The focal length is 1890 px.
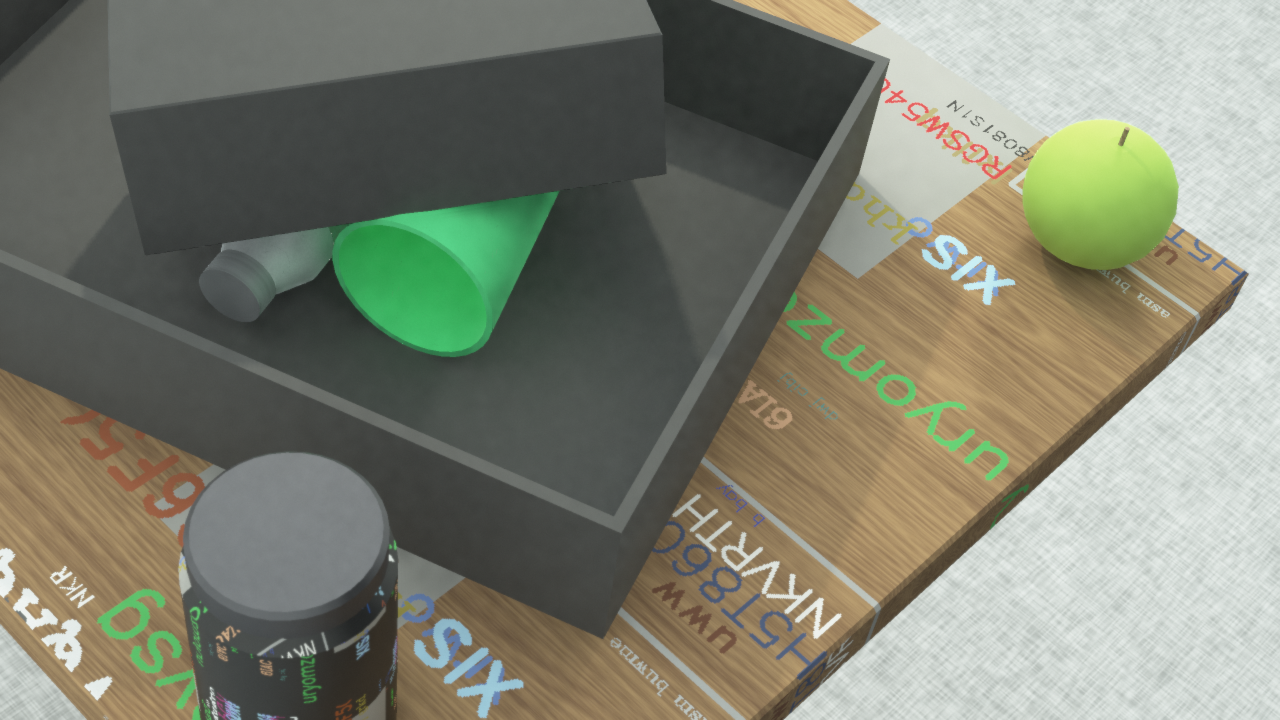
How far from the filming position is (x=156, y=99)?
72.6 centimetres

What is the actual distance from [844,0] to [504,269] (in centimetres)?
31.8

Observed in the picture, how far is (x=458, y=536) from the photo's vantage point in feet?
2.436

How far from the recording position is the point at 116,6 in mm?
783

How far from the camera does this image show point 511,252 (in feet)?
2.631

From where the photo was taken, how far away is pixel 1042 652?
1.706 meters

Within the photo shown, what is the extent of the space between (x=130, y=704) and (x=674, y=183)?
36.0cm

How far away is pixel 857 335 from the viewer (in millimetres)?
866

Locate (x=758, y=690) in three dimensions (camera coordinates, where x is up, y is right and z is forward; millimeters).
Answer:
(-130, 47, 743)

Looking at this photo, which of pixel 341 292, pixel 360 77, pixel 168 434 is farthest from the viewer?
pixel 341 292

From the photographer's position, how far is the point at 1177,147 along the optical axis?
2156mm

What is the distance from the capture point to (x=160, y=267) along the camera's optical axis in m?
0.845

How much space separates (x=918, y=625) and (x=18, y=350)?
108.3 centimetres

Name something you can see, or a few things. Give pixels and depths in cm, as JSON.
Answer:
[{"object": "box", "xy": [372, 108], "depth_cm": 74.4}, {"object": "jar", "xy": [291, 593], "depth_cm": 59.9}]

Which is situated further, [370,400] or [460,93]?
[370,400]

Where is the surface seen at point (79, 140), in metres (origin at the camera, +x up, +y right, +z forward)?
(0.103, -0.264, 0.889)

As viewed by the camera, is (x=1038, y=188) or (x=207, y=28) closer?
(x=207, y=28)

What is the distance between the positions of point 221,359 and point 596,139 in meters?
0.176
